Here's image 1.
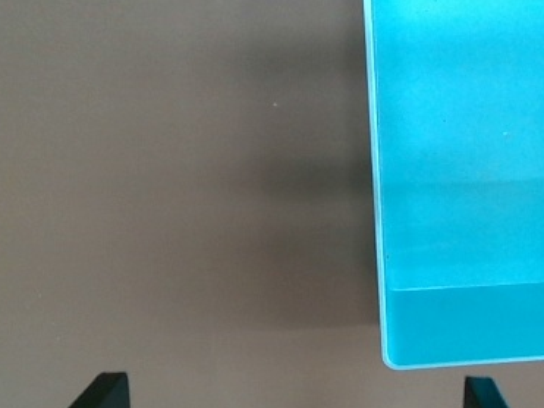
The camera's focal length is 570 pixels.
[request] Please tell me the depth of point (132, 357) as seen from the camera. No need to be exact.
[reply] about 61 cm
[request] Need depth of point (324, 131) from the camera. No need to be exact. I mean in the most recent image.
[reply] about 48 cm
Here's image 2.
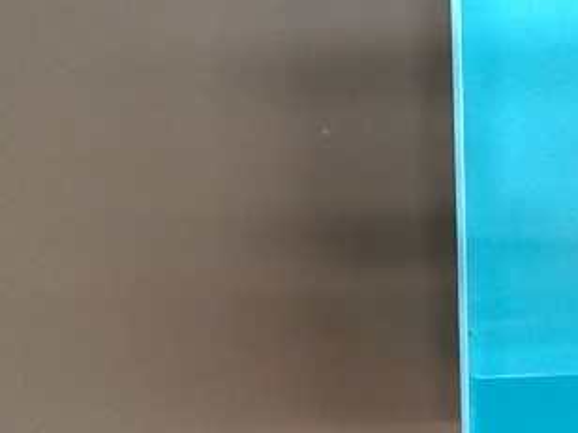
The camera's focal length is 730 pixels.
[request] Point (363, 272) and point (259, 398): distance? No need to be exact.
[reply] about 13 cm
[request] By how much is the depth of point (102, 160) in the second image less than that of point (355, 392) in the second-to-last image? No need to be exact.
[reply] 10 cm
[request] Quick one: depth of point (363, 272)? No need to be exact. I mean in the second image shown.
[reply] about 50 cm
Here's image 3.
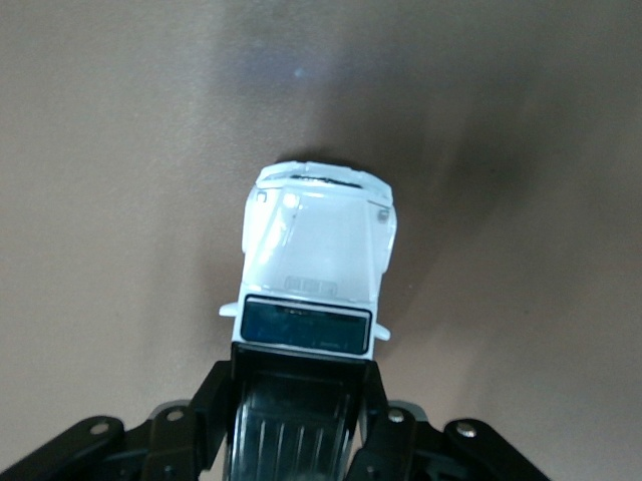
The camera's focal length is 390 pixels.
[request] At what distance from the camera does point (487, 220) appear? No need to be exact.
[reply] about 15 cm
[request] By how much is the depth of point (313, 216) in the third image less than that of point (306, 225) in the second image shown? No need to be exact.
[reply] 36 cm
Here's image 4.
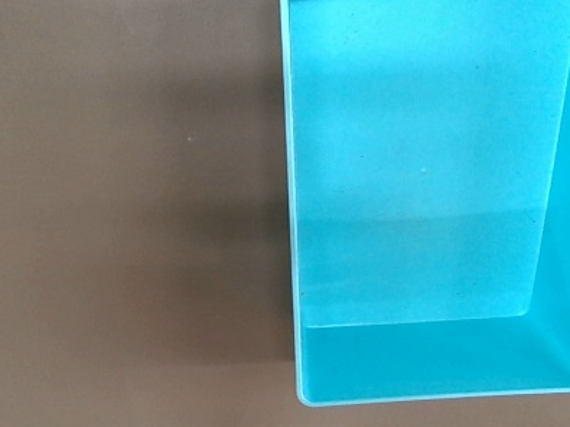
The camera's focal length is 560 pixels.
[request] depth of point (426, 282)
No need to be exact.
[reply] about 52 cm
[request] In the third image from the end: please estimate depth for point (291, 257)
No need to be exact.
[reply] about 50 cm
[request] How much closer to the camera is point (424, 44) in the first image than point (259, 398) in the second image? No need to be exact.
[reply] 10 cm
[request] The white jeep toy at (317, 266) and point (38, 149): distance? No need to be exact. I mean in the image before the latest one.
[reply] about 12 cm
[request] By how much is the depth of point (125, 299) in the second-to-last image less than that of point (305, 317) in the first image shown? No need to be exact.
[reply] 40 cm
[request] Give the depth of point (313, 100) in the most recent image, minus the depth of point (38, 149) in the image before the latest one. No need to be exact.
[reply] 31 cm
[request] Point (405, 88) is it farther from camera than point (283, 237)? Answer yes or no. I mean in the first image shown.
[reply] no
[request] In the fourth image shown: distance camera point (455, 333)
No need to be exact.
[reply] about 52 cm
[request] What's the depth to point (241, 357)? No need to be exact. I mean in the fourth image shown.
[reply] about 54 cm
